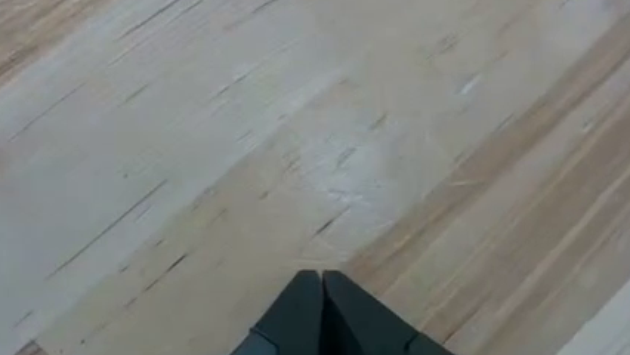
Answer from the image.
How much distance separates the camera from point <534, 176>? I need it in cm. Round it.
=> 11 cm.
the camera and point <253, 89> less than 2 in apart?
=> No.
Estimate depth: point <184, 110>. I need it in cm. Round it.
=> 10 cm.
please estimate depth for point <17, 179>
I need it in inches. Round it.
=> 4 in.
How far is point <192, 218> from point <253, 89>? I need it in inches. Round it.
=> 1 in.
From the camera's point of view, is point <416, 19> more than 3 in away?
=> Yes.
